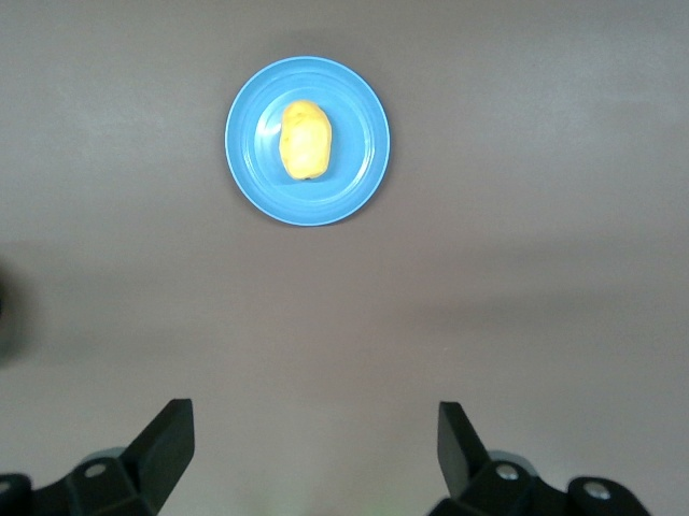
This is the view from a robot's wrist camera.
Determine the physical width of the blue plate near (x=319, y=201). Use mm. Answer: Probably around 197 mm.
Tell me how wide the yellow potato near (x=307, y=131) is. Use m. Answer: roughly 0.058 m
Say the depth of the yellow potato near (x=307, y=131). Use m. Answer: About 0.471 m.
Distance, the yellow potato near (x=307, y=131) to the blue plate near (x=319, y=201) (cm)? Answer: Approximately 9.3 cm.
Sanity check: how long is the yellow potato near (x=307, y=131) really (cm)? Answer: I'd put the yellow potato near (x=307, y=131) at 9.1 cm.
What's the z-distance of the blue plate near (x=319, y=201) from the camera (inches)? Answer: It's roughly 20.9 in from the lens.
